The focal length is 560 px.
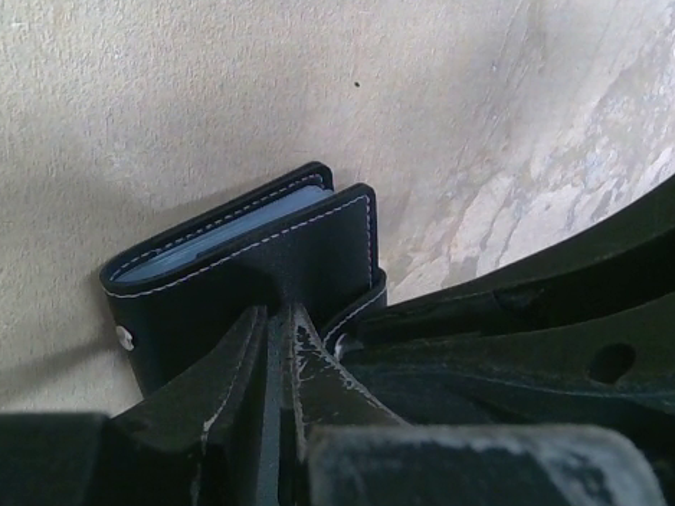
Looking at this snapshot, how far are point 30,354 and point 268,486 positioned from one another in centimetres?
8.4

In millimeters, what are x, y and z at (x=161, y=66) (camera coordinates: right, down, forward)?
(-40, -42, 123)

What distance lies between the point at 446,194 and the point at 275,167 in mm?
84

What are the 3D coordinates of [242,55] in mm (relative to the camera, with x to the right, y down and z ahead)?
(-24, -49, 136)

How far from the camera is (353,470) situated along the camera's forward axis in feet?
0.10

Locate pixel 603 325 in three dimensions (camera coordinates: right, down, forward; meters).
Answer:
(0.051, 0.014, 0.110)

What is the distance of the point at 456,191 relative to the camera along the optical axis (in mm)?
220

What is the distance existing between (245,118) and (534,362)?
0.09 metres

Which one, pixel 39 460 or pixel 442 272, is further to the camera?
pixel 442 272

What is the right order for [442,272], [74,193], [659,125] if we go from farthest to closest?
1. [659,125]
2. [442,272]
3. [74,193]

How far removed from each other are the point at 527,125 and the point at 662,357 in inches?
6.32

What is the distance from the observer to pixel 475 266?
0.25m

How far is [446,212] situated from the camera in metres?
0.22

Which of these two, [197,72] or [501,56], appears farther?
[501,56]

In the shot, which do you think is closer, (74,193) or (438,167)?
(74,193)

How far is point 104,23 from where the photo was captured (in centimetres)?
11.1

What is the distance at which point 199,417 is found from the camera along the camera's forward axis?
7.5cm

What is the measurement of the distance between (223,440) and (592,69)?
25.2 cm

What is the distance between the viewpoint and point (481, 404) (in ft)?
0.45

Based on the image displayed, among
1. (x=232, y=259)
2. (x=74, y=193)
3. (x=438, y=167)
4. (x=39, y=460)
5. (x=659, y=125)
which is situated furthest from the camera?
(x=659, y=125)

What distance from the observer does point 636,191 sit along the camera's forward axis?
0.35 metres

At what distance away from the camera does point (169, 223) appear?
140 millimetres

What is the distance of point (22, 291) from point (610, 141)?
0.28m
